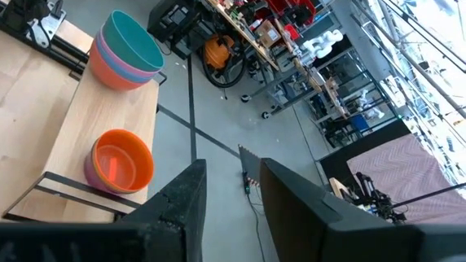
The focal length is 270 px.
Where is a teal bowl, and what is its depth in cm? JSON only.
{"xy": [137, 41], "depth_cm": 60.0}
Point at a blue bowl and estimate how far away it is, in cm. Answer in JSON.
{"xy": [120, 72], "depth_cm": 54.0}
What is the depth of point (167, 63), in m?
2.858
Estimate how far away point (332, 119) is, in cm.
596.9
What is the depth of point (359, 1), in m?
5.042
